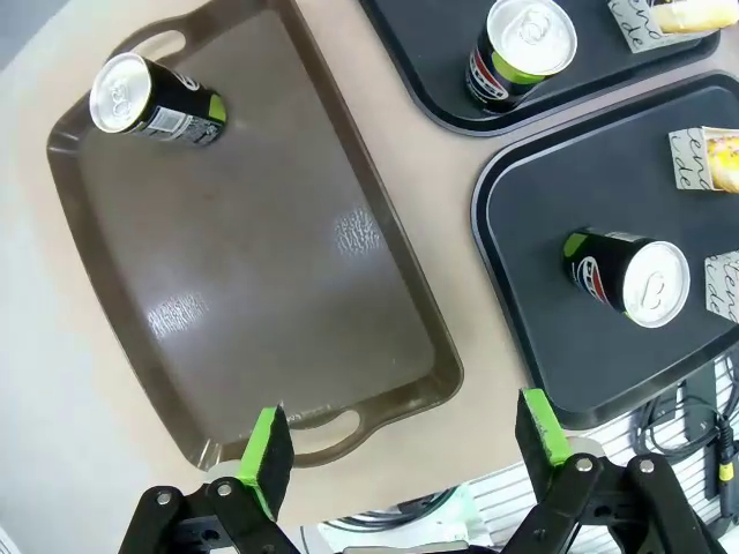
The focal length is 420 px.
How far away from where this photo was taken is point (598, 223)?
31.3 cm

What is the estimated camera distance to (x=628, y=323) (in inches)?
12.89

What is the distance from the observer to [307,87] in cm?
30.9

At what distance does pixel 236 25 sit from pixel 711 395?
2.530ft

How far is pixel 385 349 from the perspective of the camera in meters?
0.35

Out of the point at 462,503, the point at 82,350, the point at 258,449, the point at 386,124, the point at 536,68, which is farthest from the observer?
the point at 462,503

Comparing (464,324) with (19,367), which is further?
(19,367)

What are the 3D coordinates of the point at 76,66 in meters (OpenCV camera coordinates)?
(-0.311, -0.230, 0.323)

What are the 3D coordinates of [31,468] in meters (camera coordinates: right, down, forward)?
(-0.542, 0.298, 0.463)

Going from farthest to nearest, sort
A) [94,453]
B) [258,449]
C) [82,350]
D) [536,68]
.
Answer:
[94,453] → [82,350] → [536,68] → [258,449]

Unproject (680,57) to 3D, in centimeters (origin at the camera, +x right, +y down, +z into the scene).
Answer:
(28.9, -20.9, 26.8)

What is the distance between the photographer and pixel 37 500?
0.48 metres

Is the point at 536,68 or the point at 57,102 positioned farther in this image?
the point at 57,102

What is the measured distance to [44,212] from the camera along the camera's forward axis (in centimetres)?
36.0

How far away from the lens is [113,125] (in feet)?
0.70

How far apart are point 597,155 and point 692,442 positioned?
528mm

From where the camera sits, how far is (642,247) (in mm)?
201

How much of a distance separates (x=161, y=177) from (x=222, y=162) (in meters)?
0.06

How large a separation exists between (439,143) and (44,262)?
17.18 inches

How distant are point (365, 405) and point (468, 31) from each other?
0.33 m

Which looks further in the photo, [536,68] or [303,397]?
[303,397]

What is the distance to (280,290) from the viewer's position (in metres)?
0.35

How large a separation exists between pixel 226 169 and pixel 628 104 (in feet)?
1.14
